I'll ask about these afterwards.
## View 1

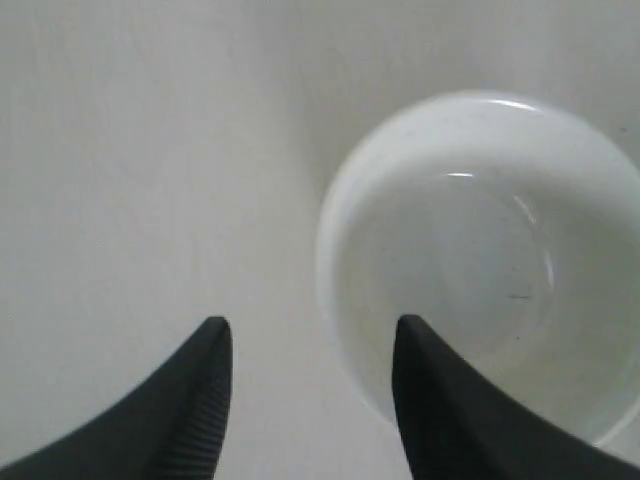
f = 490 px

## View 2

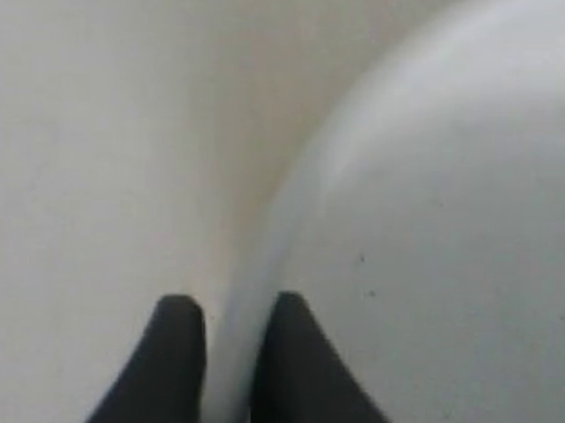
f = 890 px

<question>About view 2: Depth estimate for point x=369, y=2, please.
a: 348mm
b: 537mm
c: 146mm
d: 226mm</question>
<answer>c</answer>
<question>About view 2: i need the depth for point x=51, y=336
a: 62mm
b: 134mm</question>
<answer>b</answer>
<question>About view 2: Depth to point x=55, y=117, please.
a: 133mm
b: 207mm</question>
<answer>a</answer>
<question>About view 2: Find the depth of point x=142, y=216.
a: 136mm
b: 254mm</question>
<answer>a</answer>
